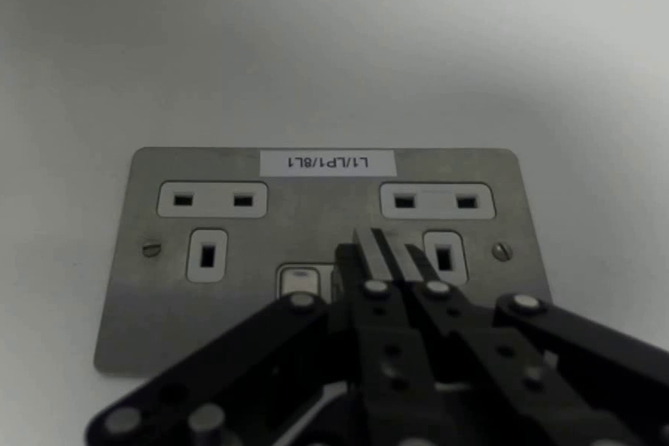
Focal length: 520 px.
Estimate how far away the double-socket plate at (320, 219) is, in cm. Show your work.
True size ≈ 15.0 cm
Edge pixels: (111, 268), (526, 192)
Size in the image = √((526 − 111)² + (268 − 192)²) = 422 px
Distance from the camera = focal length × true size / size in the image = 520 × 15.0 / 422 = 18.5 cm
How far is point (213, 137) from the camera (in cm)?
20.5
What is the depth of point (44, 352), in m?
0.17
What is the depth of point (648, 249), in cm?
17.7
